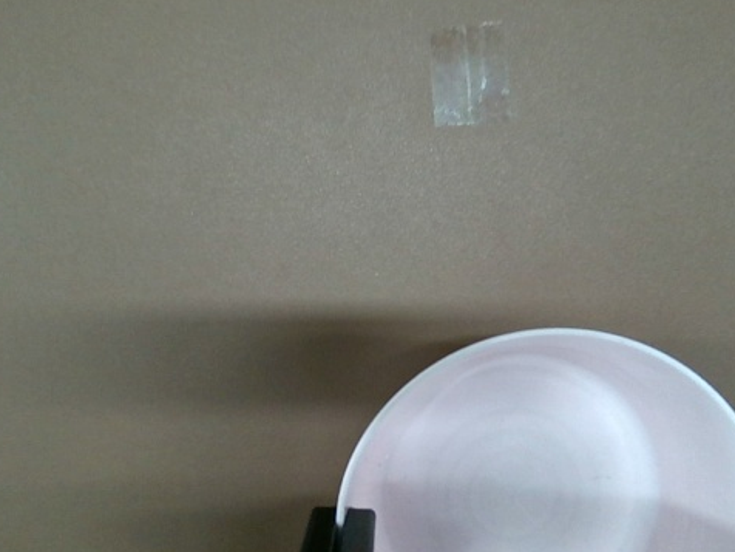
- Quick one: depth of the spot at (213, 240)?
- about 189 mm
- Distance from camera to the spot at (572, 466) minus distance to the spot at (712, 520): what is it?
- about 29 mm
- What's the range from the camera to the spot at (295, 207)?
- about 188 mm
